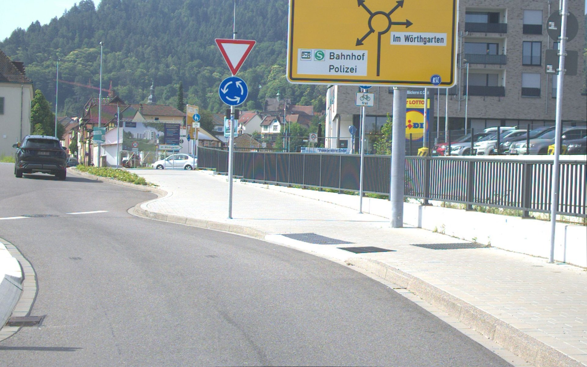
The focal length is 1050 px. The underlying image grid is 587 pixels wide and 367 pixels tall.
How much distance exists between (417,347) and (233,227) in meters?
11.8

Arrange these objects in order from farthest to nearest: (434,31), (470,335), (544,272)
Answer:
1. (434,31)
2. (544,272)
3. (470,335)

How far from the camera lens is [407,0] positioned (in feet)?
63.0

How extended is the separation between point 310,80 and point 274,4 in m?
1.54

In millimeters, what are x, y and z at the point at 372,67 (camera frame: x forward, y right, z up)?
(19274, 1494, 2060)

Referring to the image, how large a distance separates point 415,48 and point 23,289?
10200 mm

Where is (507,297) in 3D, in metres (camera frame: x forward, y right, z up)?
(10.06, 2.08, -1.13)

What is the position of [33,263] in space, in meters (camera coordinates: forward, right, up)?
(13.55, -3.34, -1.08)

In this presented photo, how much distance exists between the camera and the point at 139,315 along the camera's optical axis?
970 centimetres

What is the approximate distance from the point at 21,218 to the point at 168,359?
45.5 ft

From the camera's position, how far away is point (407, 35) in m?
19.2

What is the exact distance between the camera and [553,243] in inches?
543

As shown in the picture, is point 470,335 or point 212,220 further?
point 212,220

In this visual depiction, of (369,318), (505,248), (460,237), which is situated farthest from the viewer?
(460,237)

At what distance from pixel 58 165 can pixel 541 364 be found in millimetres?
33338

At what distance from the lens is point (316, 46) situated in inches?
762

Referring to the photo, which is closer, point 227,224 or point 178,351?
point 178,351

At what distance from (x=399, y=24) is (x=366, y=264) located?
273 inches

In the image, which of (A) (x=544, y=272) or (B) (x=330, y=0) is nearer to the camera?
(A) (x=544, y=272)

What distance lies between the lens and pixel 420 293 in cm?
1101

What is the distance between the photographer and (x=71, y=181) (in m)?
35.7

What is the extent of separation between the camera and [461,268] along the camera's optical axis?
489 inches

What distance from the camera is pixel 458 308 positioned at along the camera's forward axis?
964cm
